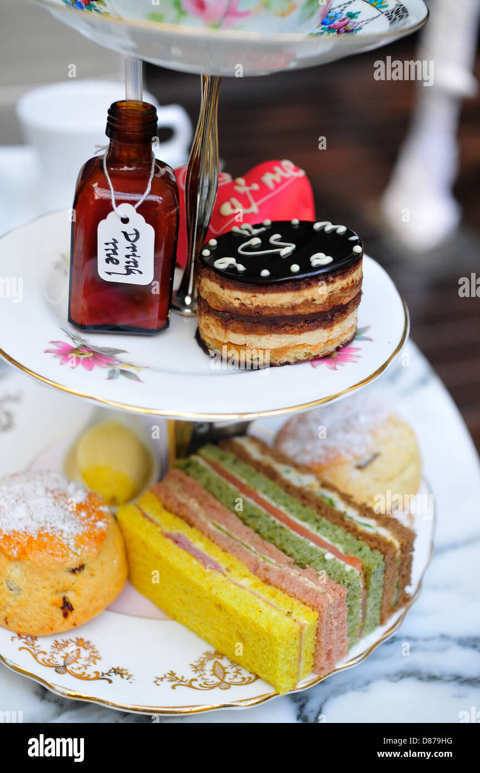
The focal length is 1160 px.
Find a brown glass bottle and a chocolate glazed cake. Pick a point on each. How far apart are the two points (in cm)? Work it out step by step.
Brown glass bottle: at (98, 206), depth ≈ 47.3 cm
Chocolate glazed cake: at (280, 291), depth ≈ 47.2 cm
Gap in the image plane ≈ 8.2 cm
Depth gap = 47.3 − 47.2 = 0.1 cm
Total distance = √(gap in the image plane² + depth gap²) = √(8.2² + 0.1²) = 8.2 cm
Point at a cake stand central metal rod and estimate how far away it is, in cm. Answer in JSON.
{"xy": [200, 191], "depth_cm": 50.6}
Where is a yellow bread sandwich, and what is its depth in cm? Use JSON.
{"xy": [217, 594], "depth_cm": 49.6}
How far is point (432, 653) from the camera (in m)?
0.528
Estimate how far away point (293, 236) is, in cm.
50.2
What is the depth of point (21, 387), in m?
0.663
